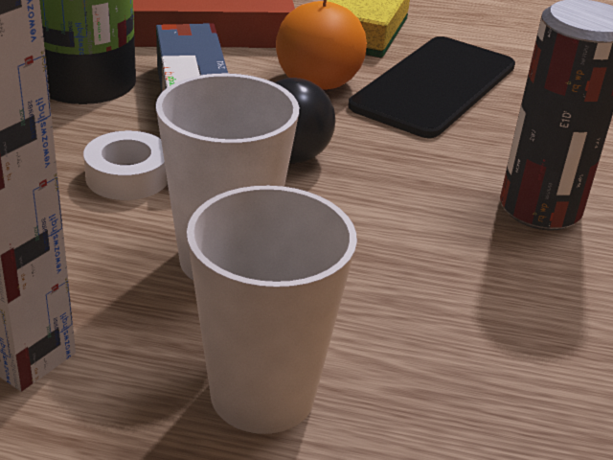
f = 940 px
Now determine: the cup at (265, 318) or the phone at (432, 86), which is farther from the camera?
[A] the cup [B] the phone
B
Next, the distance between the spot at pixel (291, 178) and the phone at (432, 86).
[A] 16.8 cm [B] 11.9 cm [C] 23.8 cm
A
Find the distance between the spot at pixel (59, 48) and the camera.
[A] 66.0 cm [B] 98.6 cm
A
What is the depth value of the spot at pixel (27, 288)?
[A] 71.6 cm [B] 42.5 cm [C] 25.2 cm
B
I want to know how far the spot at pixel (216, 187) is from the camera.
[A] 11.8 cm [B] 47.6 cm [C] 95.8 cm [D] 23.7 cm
B
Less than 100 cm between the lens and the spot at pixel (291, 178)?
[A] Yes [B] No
A
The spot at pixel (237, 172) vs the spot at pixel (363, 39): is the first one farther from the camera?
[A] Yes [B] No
B
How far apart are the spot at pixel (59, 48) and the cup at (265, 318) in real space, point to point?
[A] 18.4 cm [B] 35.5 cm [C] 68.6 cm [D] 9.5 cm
B
